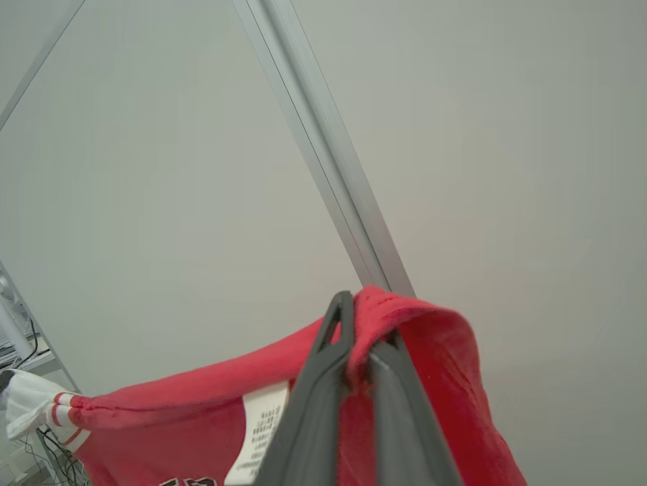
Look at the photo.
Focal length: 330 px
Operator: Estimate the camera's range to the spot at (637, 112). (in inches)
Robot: ~11in
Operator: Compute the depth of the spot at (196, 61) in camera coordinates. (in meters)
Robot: ~0.54m
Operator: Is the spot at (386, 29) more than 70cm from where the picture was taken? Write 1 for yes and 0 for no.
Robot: 0
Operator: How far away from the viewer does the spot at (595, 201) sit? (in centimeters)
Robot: ~31cm
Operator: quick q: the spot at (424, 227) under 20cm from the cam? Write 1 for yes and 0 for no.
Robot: 0
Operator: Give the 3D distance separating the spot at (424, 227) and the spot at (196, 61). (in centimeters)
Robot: ~42cm
